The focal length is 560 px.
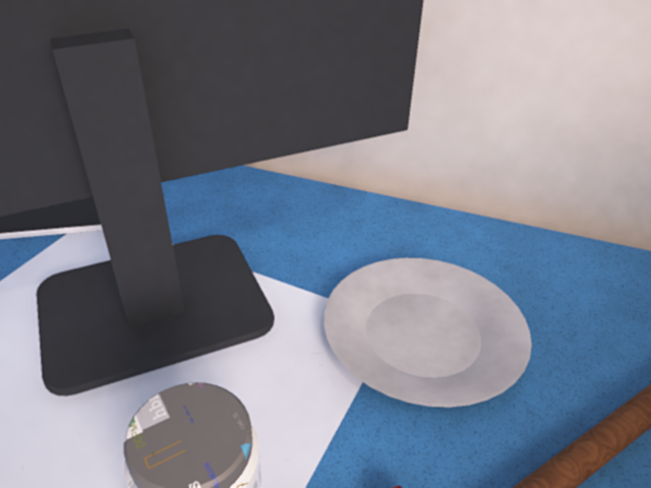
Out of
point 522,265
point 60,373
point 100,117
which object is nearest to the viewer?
point 100,117

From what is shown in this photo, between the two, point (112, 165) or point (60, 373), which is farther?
point (60, 373)

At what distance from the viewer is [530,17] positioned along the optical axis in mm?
605

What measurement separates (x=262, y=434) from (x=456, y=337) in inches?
8.17

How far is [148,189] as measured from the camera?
0.461 meters

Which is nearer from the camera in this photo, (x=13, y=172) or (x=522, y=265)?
(x=13, y=172)

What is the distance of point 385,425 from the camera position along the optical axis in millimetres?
473

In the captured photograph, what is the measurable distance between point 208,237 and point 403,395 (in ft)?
0.987

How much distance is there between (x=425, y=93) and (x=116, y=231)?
0.409 m

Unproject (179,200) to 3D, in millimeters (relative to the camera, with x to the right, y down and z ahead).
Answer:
(-192, -57, 731)

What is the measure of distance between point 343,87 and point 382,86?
0.042m

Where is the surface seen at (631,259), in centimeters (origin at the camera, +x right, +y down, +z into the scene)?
(34.2, 1.8, 65.5)

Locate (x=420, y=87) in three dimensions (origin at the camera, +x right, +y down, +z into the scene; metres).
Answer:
(0.114, -0.189, 0.690)

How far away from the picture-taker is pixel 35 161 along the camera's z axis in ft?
1.424

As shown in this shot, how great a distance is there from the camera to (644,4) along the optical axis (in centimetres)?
56.5

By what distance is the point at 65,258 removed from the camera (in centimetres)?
63.2

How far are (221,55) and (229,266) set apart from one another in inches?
9.47

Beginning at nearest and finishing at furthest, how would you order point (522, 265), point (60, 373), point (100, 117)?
point (100, 117)
point (60, 373)
point (522, 265)

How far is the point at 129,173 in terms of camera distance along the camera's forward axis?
1.464 feet

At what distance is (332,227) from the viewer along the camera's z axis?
692 millimetres

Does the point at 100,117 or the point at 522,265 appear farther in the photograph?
the point at 522,265

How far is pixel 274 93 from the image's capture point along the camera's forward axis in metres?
0.490

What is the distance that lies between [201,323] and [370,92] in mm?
274
